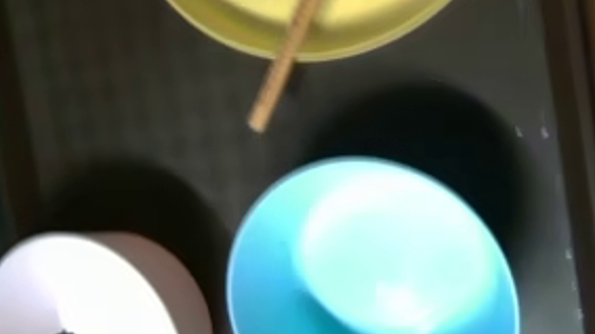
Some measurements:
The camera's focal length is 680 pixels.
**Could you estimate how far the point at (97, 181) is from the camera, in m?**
0.368 metres

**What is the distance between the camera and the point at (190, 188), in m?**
0.346 metres

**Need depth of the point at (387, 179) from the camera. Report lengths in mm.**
288 millimetres

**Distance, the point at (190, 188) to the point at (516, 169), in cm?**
15.9 centimetres

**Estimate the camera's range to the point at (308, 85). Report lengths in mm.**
313 millimetres

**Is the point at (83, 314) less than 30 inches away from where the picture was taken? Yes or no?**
yes

